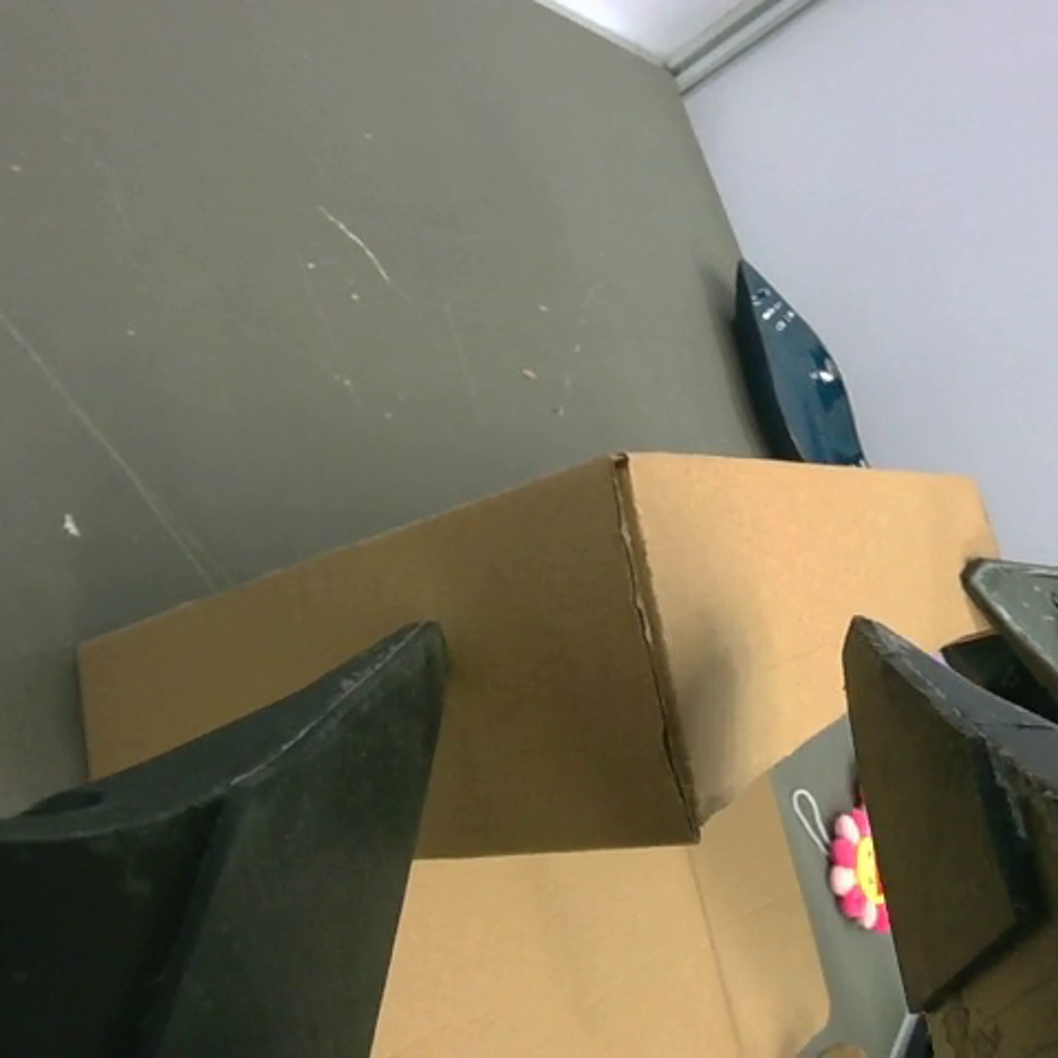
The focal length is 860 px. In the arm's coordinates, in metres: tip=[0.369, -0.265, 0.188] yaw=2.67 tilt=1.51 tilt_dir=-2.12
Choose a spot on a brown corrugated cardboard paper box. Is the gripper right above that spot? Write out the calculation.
Brown corrugated cardboard paper box: pixel (646, 611)
Spot straight below the gripper: (640, 641)
Offset right in the picture ≈ -0.009 m
Offset up in the picture ≈ -0.001 m
Picture right, in the arm's axes = (cos(yaw), sin(yaw)) = (cos(2.67), sin(2.67)) = (-0.891, 0.454)
Picture up, in the arm's axes = (-sin(yaw), cos(yaw)) = (-0.454, -0.891)
Move = offset right × picture right + offset up × picture up = -0.009 × (-0.891, 0.454) + (-0.001) × (-0.454, -0.891) = (0.008, -0.003) m
New position = tip + move = (0.369, -0.265) + (0.008, -0.003) = (0.377, -0.268) m
Length of the move = √(0.008² + (-0.003)²) = 0.009 m
Lined up (within 0.02 m)? 0.009 < 0.02, so yes
